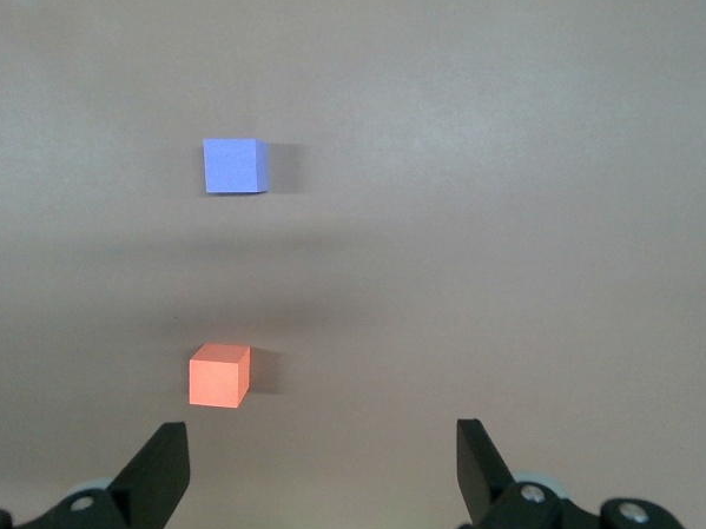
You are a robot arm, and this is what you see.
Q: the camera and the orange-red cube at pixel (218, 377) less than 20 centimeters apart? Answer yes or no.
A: no
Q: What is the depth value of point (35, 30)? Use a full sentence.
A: Point (35, 30) has a depth from the camera of 54.8 centimeters.
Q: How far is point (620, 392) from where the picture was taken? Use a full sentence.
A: Point (620, 392) lies at roughly 61.9 centimeters from the camera.
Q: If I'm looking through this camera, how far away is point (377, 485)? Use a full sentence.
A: Relative to the camera, point (377, 485) sits at a depth of 65.8 centimeters.
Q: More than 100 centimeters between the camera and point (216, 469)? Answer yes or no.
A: no
